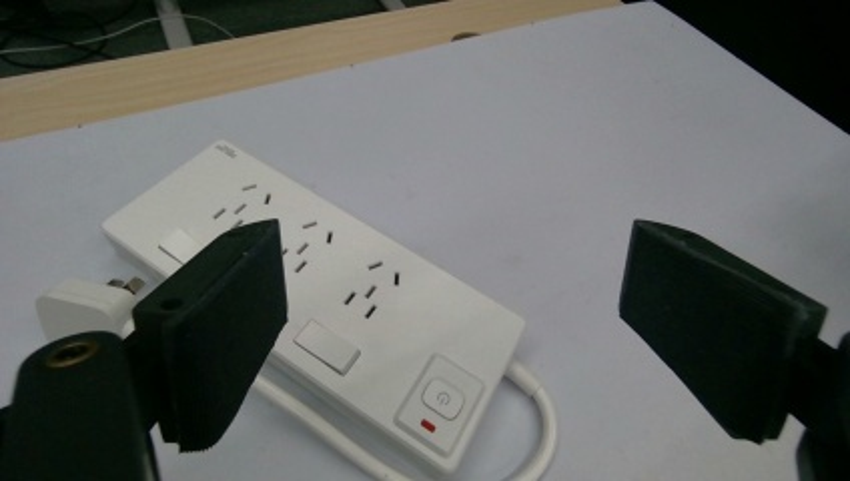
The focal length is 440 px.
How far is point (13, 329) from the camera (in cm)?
21.2
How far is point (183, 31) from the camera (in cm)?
135.7
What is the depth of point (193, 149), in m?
0.290
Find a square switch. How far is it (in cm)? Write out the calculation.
Location: (442, 397)
Edges: (426, 387), (459, 409)
Apparent size = sqrt((459 - 426)**2 + (409 - 387)**2) = 40 px
True size ~ 1.8 cm
Depth = focal length * true size / apparent size = 440 * 1.8 / 40 = 19.8 cm
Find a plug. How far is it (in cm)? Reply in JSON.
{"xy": [71, 301], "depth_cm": 18.7}
